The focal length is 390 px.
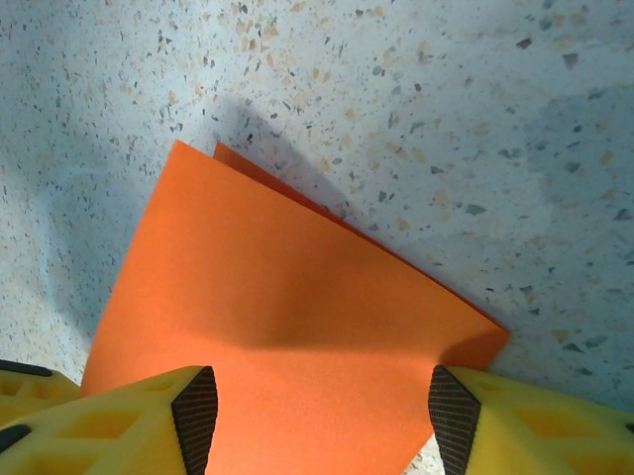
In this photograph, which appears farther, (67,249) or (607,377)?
(67,249)

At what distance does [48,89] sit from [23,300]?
13.3 cm

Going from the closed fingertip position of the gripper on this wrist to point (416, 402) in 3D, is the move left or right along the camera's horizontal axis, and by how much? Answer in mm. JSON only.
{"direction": "right", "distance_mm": 23}

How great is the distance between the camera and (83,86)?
0.15 meters

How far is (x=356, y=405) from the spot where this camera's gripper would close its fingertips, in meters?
0.02

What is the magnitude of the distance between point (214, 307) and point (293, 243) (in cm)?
3.8

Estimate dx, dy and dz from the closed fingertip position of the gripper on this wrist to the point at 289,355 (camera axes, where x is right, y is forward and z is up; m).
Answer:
(-0.010, 0.019, 0.002)

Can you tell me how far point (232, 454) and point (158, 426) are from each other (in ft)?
0.27

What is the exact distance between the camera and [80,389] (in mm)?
156

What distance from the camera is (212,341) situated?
4.99 inches

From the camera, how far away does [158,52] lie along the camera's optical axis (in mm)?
126

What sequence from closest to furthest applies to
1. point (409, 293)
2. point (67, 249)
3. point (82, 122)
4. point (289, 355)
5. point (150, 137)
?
1. point (409, 293)
2. point (289, 355)
3. point (150, 137)
4. point (82, 122)
5. point (67, 249)

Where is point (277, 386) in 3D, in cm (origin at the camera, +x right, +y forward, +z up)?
(-1.2, 11.7, -4.4)

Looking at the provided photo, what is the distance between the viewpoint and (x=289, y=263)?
10.6 cm

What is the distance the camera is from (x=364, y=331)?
0.10 metres

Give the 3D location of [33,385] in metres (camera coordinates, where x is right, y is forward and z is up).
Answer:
(-0.108, 0.145, -0.055)

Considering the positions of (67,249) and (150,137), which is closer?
(150,137)

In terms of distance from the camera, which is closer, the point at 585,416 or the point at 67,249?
the point at 585,416

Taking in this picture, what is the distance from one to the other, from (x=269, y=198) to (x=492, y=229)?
0.185 feet

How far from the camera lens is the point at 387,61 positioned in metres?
0.09

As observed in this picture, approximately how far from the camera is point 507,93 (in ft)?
0.24

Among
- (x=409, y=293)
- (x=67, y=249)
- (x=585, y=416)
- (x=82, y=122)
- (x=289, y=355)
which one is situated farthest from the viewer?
(x=67, y=249)

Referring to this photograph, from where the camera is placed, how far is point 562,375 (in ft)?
0.26

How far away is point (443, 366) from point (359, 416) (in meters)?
0.03

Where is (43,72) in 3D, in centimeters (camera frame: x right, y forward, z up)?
(-12.2, 17.0, 7.5)

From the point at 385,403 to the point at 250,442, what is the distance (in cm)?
5.4

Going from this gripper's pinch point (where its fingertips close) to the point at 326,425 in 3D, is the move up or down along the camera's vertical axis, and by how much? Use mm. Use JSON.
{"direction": "down", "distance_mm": 18}
